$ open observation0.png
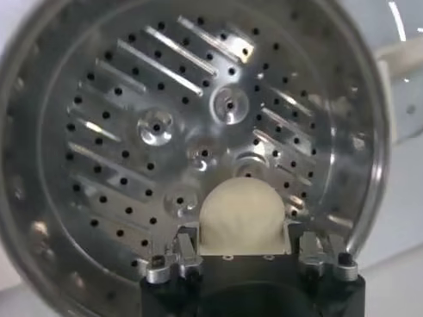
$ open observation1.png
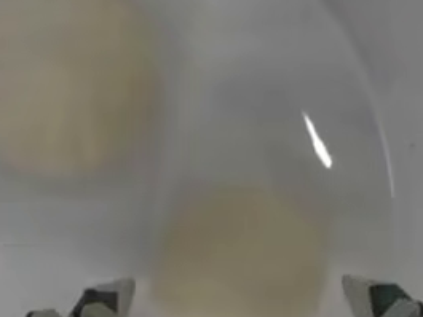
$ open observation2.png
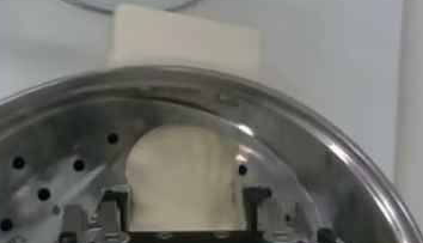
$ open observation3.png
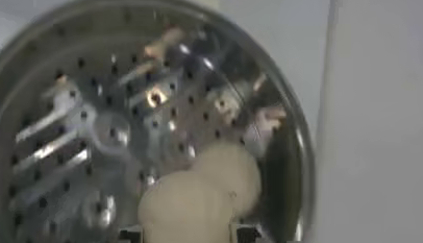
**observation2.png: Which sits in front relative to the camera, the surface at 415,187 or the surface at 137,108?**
surface at 137,108

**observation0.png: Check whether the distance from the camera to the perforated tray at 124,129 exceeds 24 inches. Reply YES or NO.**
NO.

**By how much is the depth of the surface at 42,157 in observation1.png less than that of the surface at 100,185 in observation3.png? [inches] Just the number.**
3.4

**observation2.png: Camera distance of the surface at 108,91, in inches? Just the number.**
8.1

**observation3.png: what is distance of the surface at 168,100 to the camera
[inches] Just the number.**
14.1

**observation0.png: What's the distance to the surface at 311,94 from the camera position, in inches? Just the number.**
11.4

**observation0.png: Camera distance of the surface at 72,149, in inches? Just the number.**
9.9

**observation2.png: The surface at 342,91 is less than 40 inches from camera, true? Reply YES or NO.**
YES.

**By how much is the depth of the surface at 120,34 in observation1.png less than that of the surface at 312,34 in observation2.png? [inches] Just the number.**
7.9

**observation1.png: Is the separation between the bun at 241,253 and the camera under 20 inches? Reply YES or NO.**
YES.

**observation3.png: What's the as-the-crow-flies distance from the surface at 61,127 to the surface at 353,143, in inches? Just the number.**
17.6

